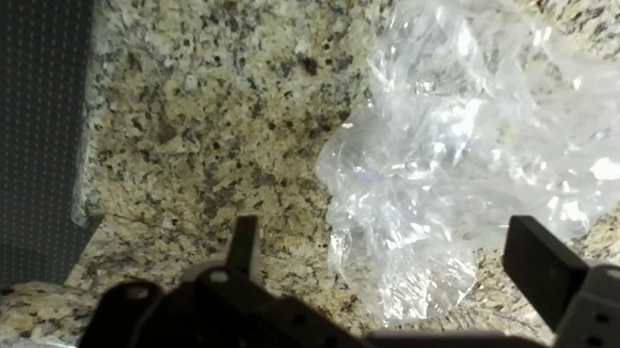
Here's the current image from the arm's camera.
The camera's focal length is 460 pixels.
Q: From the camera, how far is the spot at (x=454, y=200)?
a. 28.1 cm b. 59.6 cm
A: a
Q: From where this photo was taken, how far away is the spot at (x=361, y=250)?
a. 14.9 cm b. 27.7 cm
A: b
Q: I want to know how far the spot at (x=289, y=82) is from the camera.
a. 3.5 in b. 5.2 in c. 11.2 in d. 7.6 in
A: c
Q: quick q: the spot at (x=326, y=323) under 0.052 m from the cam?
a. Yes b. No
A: b
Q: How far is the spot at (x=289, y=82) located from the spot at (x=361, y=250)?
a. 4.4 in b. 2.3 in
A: a
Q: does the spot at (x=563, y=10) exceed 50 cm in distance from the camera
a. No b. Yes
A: a
